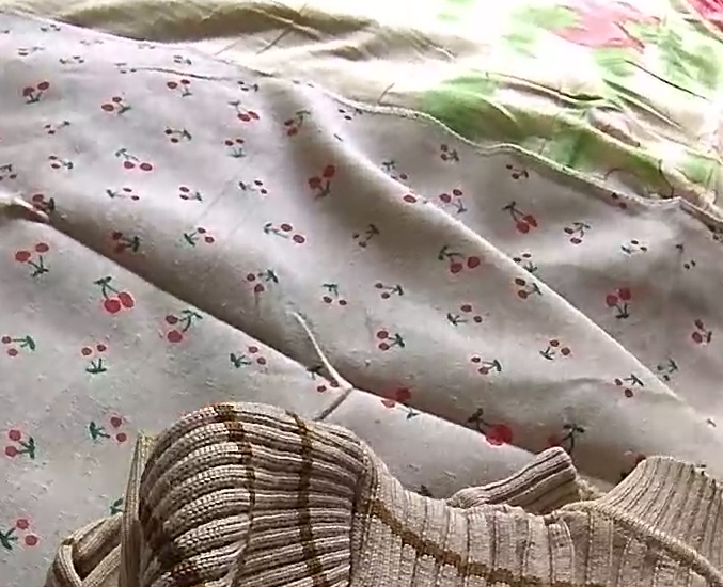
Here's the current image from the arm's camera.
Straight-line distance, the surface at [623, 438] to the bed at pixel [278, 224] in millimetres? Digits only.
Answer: 176
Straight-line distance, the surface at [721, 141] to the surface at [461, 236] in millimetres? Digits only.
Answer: 256
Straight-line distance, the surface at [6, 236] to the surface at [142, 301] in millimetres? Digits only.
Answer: 64
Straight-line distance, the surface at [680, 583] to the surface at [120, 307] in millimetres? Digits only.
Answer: 226
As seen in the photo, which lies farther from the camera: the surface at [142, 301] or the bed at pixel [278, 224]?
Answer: bed at pixel [278, 224]
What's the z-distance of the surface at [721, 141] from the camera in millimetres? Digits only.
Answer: 497
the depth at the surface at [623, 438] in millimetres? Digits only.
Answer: 292
